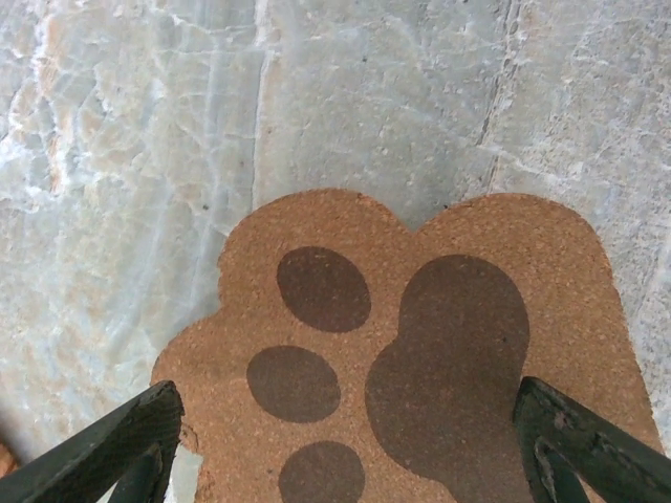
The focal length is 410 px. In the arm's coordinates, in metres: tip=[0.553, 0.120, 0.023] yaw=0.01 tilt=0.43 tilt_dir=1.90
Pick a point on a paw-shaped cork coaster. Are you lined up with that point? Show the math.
Paw-shaped cork coaster: at (419, 347)
Spot straight below the gripper: (353, 388)
Gap right in the picture: about 0.016 m
Gap up in the picture: about 0.011 m
Picture right, in the arm's axes = (cos(yaw), sin(yaw)) = (cos(0.01), sin(0.01)) = (1.000, 0.010)
Picture up, in the arm's axes = (-sin(yaw), cos(yaw)) = (-0.010, 1.000)
Move = gap right * picture right + gap up * picture up = 0.016 * (1.000, 0.010) + 0.011 * (-0.010, 1.000) = (0.016, 0.011) m
Goal = tip + move = (0.553, 0.120) + (0.016, 0.011) = (0.569, 0.131) m
Length of the move = sqrt(0.016^2 + 0.011^2) = 0.019 m
Lined up (within 0.02 m)? 0.019 < 0.02, so yes
